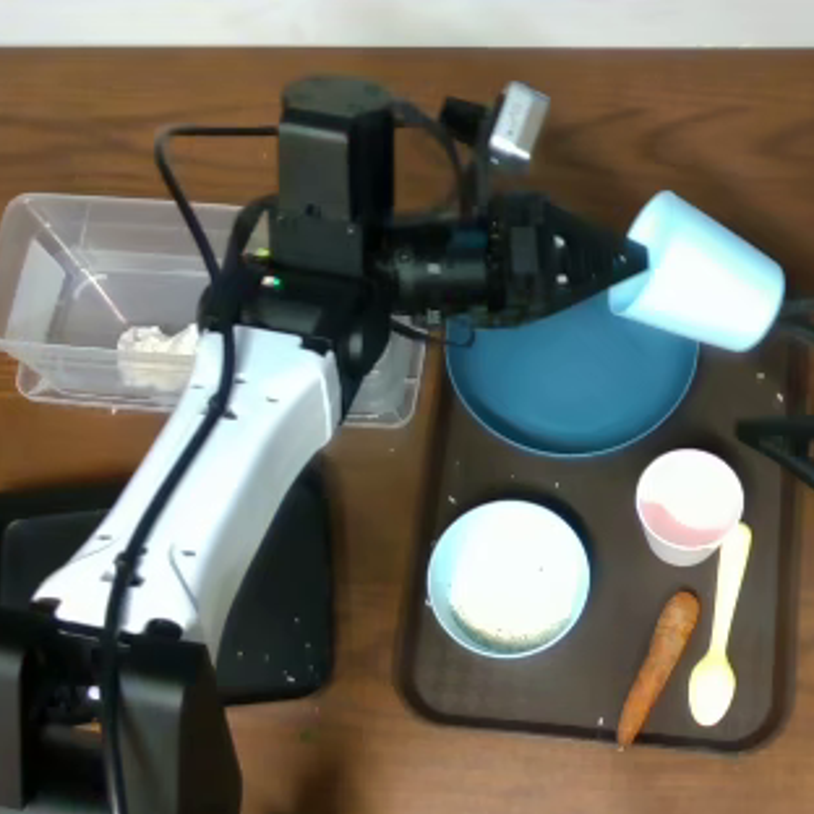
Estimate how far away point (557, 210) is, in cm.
68.0
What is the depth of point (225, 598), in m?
0.51
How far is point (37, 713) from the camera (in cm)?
48.6
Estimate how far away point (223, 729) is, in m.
0.47
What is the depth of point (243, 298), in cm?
58.4
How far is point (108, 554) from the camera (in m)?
0.47
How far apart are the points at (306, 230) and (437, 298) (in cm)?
8.7
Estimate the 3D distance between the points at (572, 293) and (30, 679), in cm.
35.6
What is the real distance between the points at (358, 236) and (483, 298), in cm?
9.2
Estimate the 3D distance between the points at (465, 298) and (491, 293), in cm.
1.5
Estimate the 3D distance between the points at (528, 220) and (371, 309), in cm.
10.7
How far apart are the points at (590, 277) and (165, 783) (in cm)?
38.0
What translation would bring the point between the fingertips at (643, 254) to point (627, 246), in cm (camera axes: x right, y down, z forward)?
-1.0, -0.3, -1.0
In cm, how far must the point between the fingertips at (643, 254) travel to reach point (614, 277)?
2.7
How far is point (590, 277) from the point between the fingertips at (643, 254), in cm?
4.2
